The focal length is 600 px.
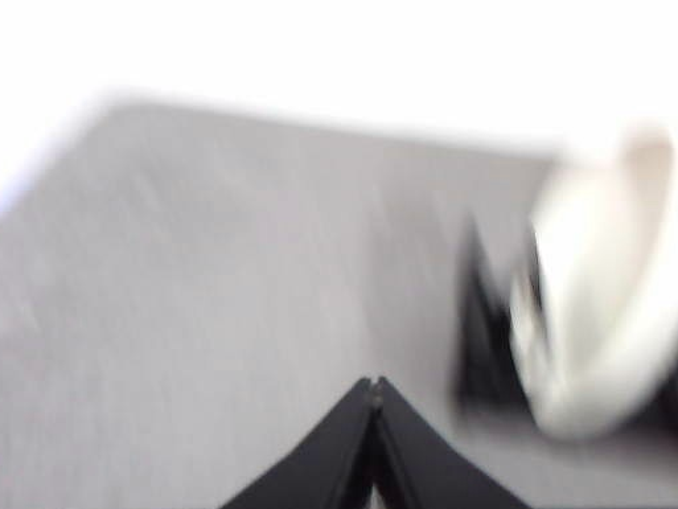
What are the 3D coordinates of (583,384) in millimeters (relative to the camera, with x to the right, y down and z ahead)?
(146, 78, 351)

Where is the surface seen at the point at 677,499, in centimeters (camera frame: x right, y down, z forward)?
(22.2, 16.1, 38.0)

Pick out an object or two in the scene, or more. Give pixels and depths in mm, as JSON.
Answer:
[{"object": "cream-white plate", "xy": [613, 302], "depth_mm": 384}]

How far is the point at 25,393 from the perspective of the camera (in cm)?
44.1

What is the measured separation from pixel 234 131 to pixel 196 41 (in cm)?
11.6

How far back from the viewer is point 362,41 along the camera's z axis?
2.304 feet

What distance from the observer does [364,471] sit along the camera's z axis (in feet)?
0.34

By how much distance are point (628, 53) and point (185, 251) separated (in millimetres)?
521

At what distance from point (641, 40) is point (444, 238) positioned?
0.32 metres

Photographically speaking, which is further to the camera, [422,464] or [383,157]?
[383,157]

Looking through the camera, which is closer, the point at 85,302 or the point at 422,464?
the point at 422,464

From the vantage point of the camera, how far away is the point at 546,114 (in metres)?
0.72

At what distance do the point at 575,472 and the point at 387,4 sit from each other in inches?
20.27

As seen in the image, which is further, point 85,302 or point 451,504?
point 85,302

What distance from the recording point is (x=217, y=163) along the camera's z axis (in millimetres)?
674

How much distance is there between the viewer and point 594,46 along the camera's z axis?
2.170 feet

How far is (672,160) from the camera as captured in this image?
0.33 meters

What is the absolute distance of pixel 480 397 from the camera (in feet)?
1.37
